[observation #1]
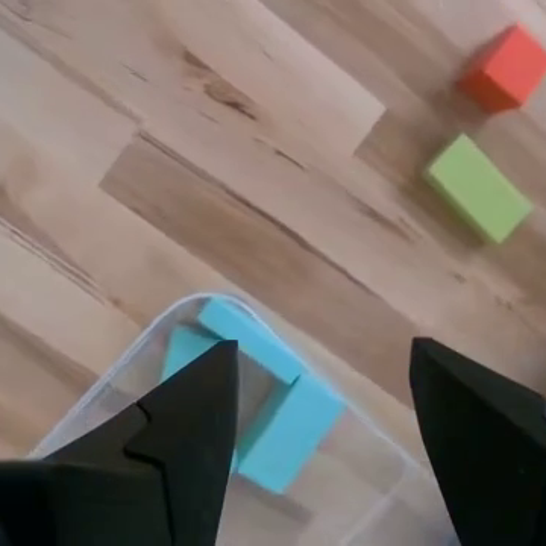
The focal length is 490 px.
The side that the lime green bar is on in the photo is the right.
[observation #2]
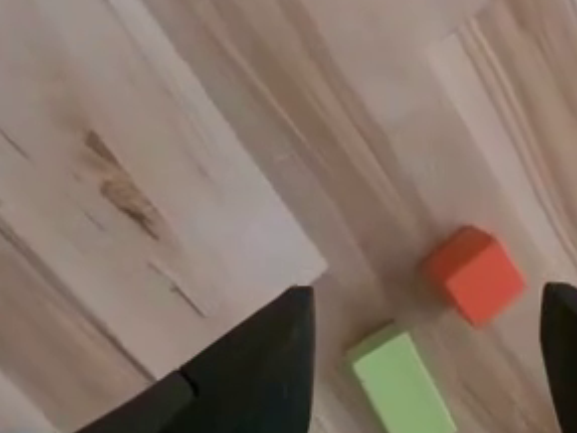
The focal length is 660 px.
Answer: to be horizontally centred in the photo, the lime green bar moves left.
